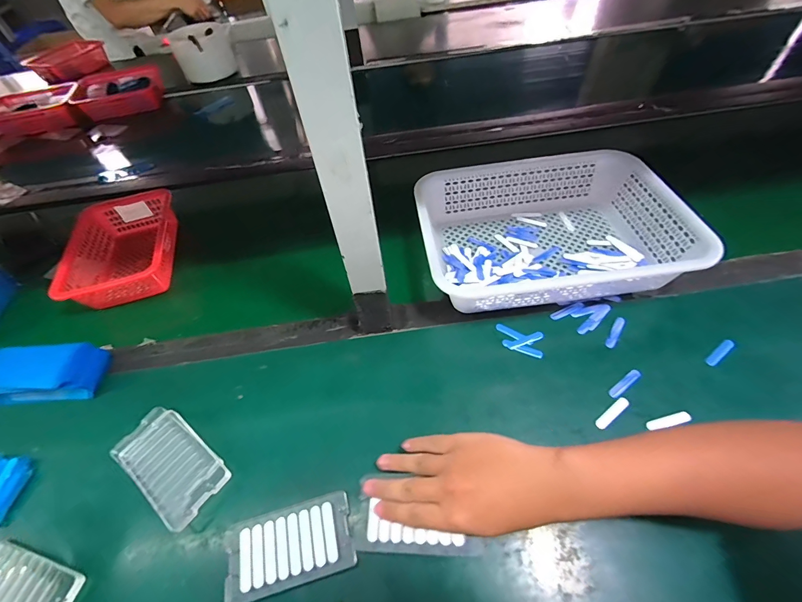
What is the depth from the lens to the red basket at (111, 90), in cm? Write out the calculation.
Edge pixels: (70, 103), (163, 83)
Real size across the line of sight ≈ 27.8 cm
Size in pixels = √((163 - 70)² + (103 - 83)²) = 95 px
Focal length ≈ 350 px
Distance from the camera = focal length · real size / size in pixels = 350 · 27.8 / 95 = 102.4 cm
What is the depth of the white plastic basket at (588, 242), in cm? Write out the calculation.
Edge pixels: (429, 269), (716, 232)
Real size across the line of sight ≈ 43.8 cm
Size in pixels = √((716 - 429)² + (269 - 232)²) = 289 px
Distance from the camera = focal length · real size / size in pixels = 350 · 43.8 / 289 = 53.0 cm
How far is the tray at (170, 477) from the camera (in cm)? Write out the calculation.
Edge pixels: (122, 438), (196, 517)
Real size across the line of sight ≈ 12.1 cm
Size in pixels = √((196 - 122)² + (517 - 438)²) = 108 px
Distance from the camera = focal length · real size / size in pixels = 350 · 12.1 / 108 = 39.2 cm
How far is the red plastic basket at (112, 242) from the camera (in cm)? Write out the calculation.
Edge pixels: (55, 266), (173, 266)
Real size across the line of sight ≈ 20.3 cm
Size in pixels = 173 - 55 = 118 px
Distance from the camera = focal length · real size / size in pixels = 350 · 20.3 / 118 = 60.2 cm
